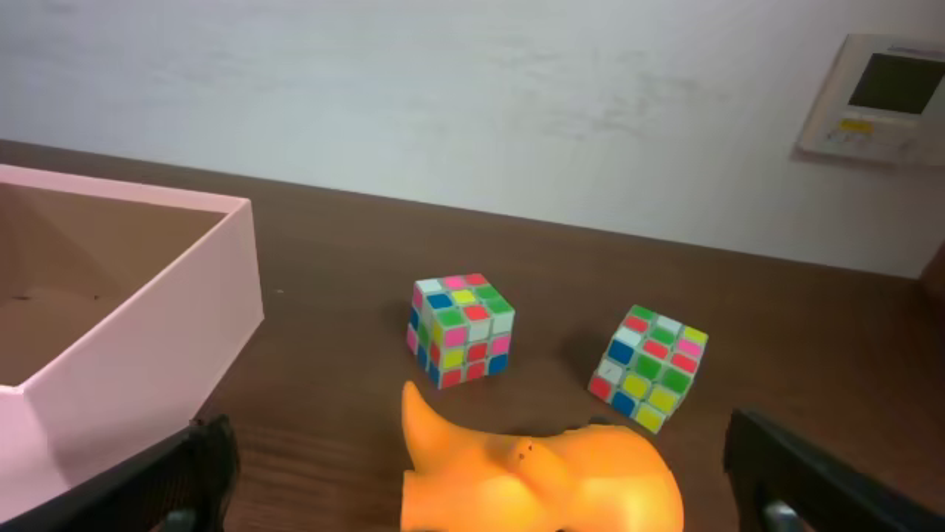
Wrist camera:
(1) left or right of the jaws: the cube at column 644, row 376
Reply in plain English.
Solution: Right for the cube at column 644, row 376.
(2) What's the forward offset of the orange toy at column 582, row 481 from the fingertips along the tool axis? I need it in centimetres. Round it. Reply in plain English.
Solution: 9 cm.
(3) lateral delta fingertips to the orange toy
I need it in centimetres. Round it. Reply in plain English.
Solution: 5 cm to the right, more or less.
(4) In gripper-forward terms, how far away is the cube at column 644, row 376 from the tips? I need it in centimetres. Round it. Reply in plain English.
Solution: Still 19 cm.
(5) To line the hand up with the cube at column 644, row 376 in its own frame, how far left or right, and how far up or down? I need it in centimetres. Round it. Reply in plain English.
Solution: Shift 12 cm to the right and 13 cm down.
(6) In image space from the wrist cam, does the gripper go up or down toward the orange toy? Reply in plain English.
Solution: The answer is down.
